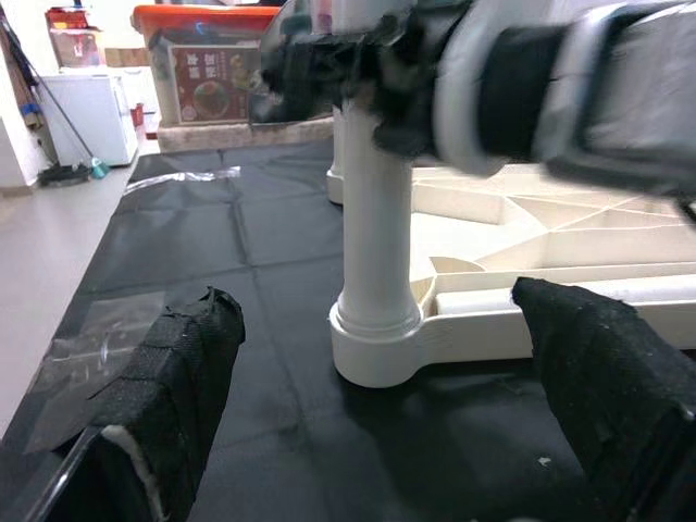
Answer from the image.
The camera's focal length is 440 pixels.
Which is at a greater distance from the camera, the spot at pixel (166, 365) or the spot at pixel (520, 434)?
A. the spot at pixel (520, 434) B. the spot at pixel (166, 365)
-> A.
Say whether the spot at pixel (514, 48) is located less than 0.2 metres from the camera that shot this.
A. No B. Yes
-> B.
From where this photo was taken, how far away is the spot at pixel (257, 480)?
A. 0.192 metres B. 0.405 metres
-> A.
Depth of the spot at pixel (438, 421) from the viewer?
A. 0.221 metres B. 0.127 metres
-> A.
Depth reading at the spot at pixel (166, 110)?
A. 1.979 metres B. 3.401 metres C. 1.151 metres
-> C.
Tell me how far it is between the spot at pixel (262, 176) and the spot at pixel (166, 110).
A. 0.666 metres B. 1.392 metres
-> A.
What's the camera's distance to the spot at pixel (262, 176)?
A. 0.651 metres B. 1.134 metres C. 1.975 metres
-> A.
